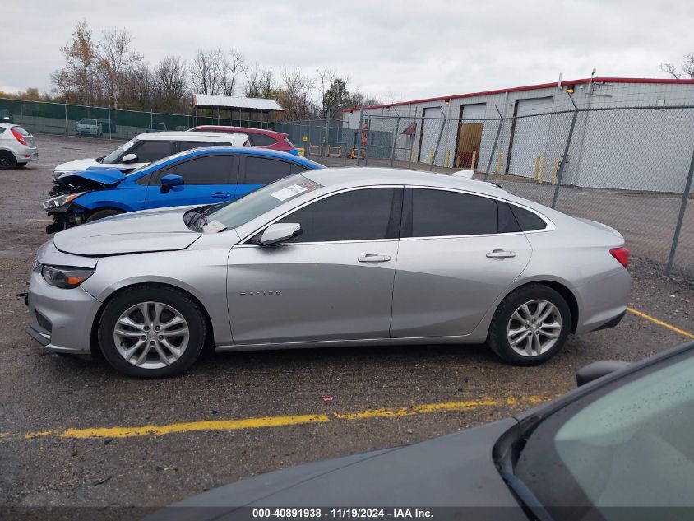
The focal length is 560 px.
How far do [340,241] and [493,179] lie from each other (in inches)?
640

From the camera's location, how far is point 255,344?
4187 mm

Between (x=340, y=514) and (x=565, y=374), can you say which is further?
(x=565, y=374)

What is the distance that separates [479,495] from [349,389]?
8.51ft

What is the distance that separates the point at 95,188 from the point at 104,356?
13.4ft

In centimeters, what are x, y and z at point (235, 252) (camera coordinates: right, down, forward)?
(-81, -6, 407)

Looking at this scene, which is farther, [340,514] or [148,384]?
[148,384]

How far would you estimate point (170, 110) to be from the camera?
1871 inches

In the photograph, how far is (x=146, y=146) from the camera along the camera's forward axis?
407 inches

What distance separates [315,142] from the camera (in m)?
29.4

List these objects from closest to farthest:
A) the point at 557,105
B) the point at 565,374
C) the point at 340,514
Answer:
the point at 340,514
the point at 565,374
the point at 557,105

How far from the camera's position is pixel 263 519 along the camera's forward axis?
1.64 meters

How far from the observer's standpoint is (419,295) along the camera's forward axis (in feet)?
14.1

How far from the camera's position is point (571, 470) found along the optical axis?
65.1 inches

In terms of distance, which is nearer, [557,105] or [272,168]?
[272,168]

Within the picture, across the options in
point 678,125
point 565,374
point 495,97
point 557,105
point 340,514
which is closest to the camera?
point 340,514

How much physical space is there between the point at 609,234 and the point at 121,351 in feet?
13.5

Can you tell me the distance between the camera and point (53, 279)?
401 centimetres

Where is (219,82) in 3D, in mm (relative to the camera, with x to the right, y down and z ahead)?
(-14659, -20499, 64426)

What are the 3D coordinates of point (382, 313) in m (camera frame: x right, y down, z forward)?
(0.28, 0.40, 4.29)

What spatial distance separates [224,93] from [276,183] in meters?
62.7

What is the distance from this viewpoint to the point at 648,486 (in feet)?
4.98

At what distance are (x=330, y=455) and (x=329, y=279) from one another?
4.27ft
